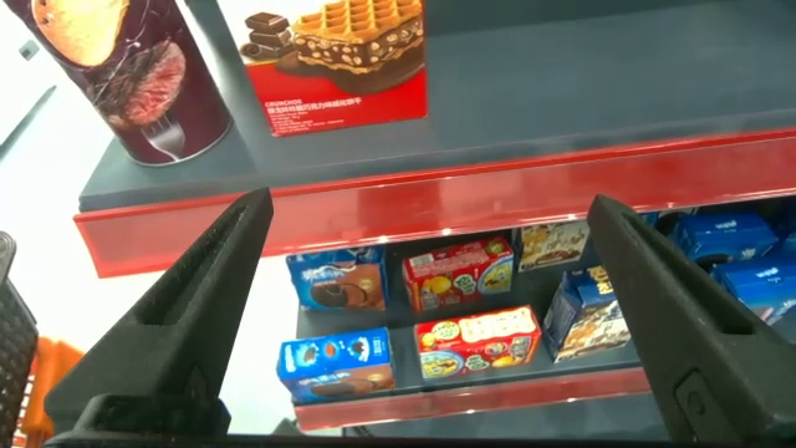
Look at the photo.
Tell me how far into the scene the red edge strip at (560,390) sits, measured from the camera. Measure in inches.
Approximately 19.5 inches.
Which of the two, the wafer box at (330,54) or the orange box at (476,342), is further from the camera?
The orange box.
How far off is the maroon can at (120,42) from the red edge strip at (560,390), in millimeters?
Approximately 531 millimeters.
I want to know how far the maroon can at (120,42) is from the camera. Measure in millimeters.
Approximately 174 millimeters.
